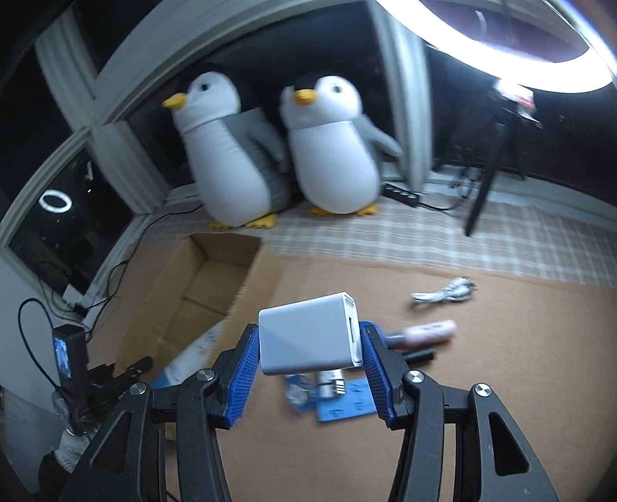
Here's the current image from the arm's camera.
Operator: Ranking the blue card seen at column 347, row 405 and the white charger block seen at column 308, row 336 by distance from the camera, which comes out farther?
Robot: That's the blue card.
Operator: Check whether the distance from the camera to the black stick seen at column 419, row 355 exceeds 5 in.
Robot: Yes.
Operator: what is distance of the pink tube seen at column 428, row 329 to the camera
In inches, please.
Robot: It's 8.3 in away.
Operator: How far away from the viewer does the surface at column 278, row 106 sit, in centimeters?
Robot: The depth is 34.2 cm.
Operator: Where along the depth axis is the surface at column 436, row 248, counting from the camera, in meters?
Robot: I'd estimate 0.281 m.
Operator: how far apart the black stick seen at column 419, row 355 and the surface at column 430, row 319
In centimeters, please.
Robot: The distance is about 4.9 cm.
